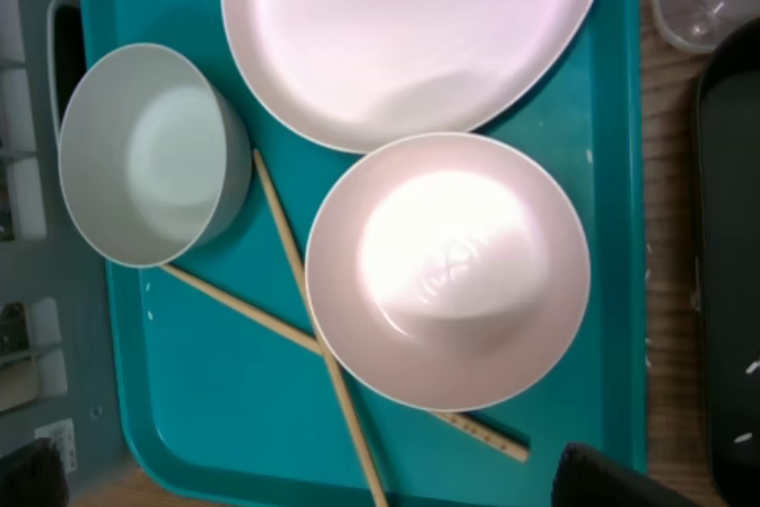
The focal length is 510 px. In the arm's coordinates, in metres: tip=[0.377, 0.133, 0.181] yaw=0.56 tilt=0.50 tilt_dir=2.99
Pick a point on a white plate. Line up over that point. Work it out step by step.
White plate: at (372, 71)
Where the gripper would land: (446, 315)
Error right in the image ≈ -0.041 m
Error up in the image ≈ 0.125 m
Image right, in the arm's axes = (cos(yaw), sin(yaw)) = (cos(0.56), sin(0.56)) = (0.847, 0.531)
Image up, in the arm's axes = (-sin(yaw), cos(yaw)) = (-0.531, 0.847)
Move = error right × image right + error up × image up = -0.041 × (0.847, 0.531) + 0.125 × (-0.531, 0.847) = (-0.101, 0.084) m
New position = tip + move = (0.377, 0.133) + (-0.101, 0.084) = (0.276, 0.217) m
Length of the move = √((-0.101)² + 0.084²) = 0.131 m
Lined up to begin with (within 0.02 m)? 0.131 ≥ 0.02, so no
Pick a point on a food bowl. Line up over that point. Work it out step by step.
Food bowl: at (449, 265)
Where the gripper would land: (446, 315)
Error right in the image ≈ 0.001 m
Error up in the image ≈ 0.026 m
Image right, in the arm's axes = (cos(yaw), sin(yaw)) = (cos(0.56), sin(0.56)) = (0.847, 0.531)
Image up, in the arm's axes = (-sin(yaw), cos(yaw)) = (-0.531, 0.847)
Move = error right × image right + error up × image up = 0.001 × (0.847, 0.531) + 0.026 × (-0.531, 0.847) = (-0.013, 0.023) m
New position = tip + move = (0.377, 0.133) + (-0.013, 0.023) = (0.364, 0.156) m
Length of the move = √((-0.013)² + 0.023²) = 0.026 m
Lined up to begin with (within 0.02 m)? 0.026 ≥ 0.02, so no
